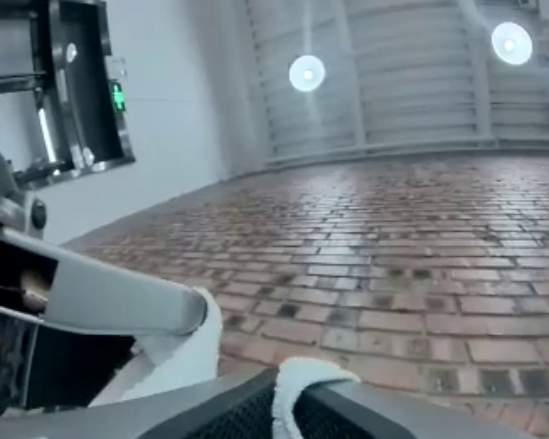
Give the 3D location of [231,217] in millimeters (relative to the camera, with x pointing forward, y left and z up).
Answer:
(1436, 245, 11)

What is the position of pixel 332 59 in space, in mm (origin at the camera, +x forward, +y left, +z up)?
(3709, -907, 2609)

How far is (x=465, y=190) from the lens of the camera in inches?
43.97

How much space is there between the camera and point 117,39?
7.804 feet

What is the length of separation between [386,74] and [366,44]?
59.6 centimetres

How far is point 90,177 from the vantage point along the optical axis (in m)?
2.238

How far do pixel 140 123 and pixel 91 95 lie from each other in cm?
63.8

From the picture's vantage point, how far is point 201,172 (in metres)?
3.592

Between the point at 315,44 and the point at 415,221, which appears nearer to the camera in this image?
the point at 415,221

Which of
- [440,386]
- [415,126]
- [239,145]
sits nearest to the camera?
[440,386]

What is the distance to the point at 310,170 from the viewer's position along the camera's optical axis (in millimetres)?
2965

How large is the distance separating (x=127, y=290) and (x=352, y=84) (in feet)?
14.408

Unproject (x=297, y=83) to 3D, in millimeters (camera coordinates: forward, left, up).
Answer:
(3449, -311, 1980)

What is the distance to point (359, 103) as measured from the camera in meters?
3.738

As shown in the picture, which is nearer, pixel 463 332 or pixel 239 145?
pixel 463 332

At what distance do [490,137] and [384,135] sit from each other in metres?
1.648

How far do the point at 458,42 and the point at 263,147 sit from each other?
11.916 ft

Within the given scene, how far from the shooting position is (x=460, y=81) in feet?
10.088

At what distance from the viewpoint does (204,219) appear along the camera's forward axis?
5.080 ft

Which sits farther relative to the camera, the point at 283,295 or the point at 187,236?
the point at 187,236

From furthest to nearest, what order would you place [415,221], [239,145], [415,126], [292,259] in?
[239,145] → [415,126] → [415,221] → [292,259]

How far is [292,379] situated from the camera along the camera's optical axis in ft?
0.304

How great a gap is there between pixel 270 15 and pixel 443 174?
417.5 cm
